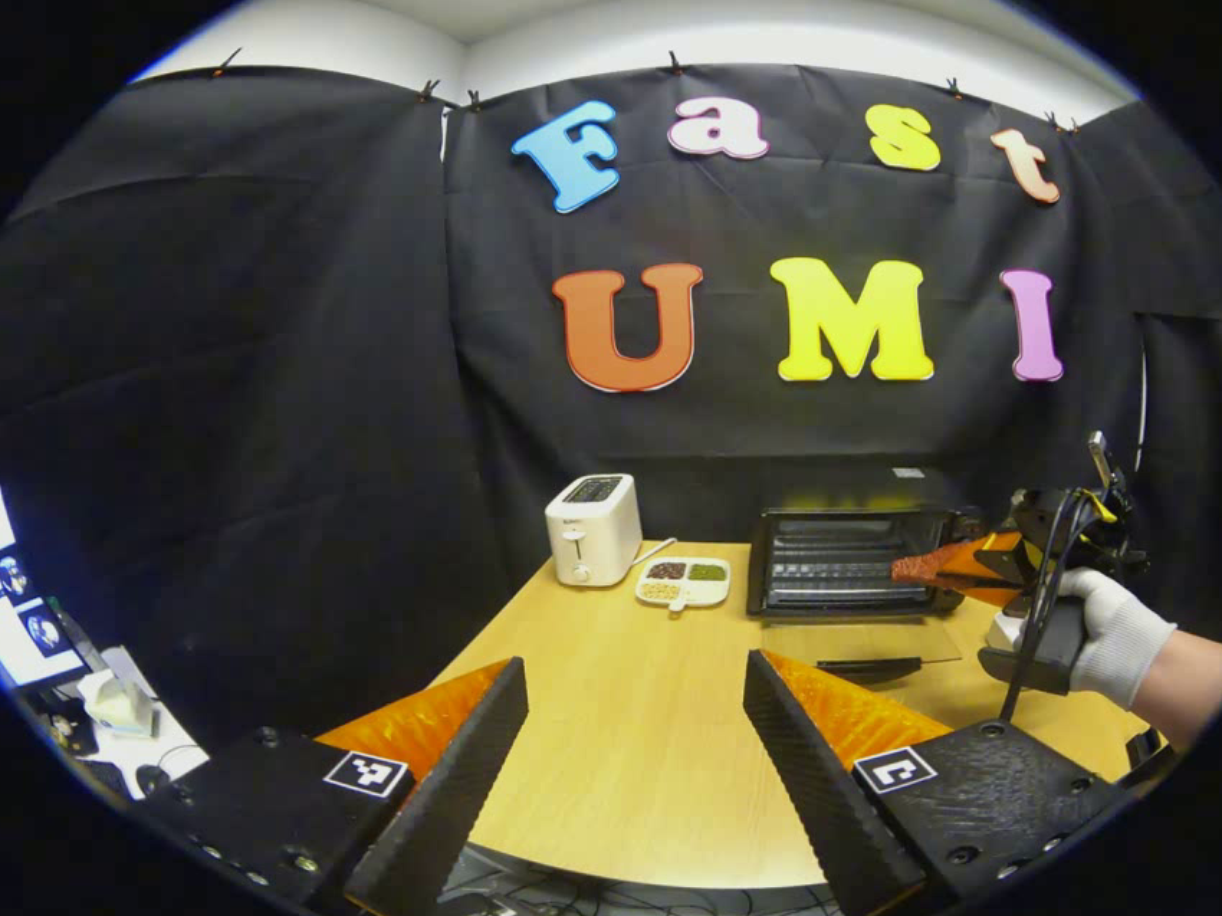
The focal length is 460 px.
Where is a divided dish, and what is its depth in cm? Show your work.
Position in the image: (685, 580)
Endpoints: (637, 583), (729, 583)
Size in the image = 729 - 637 = 92 px
Actual size ≈ 14.8 cm
Distance = focal length · actual size / size in the image = 460 · 14.8 / 92 = 74.0 cm
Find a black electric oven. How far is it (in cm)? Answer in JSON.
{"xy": [853, 557], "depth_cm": 67.1}
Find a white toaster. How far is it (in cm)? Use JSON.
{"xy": [594, 528], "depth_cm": 69.7}
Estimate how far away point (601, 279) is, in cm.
86.6
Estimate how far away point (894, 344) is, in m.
0.794
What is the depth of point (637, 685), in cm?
50.0
